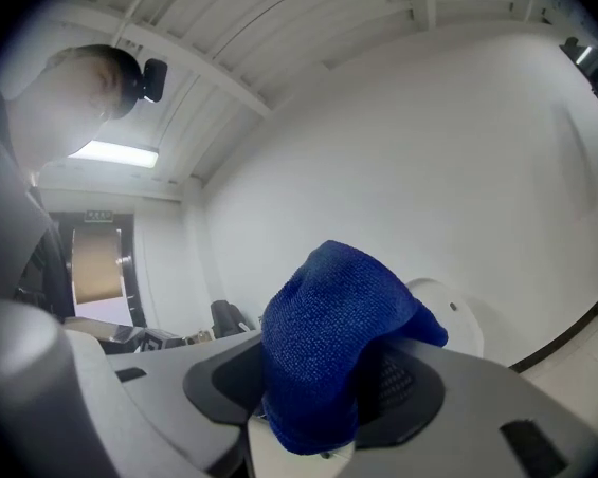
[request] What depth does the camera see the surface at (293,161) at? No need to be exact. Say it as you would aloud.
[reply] One thousand ninety-four millimetres.
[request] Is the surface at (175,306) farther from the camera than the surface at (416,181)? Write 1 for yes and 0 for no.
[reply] 1
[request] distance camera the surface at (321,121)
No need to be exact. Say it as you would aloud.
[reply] Nine hundred eighty-eight millimetres.
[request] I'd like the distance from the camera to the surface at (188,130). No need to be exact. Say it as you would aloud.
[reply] One thousand one hundred ninety-nine millimetres.
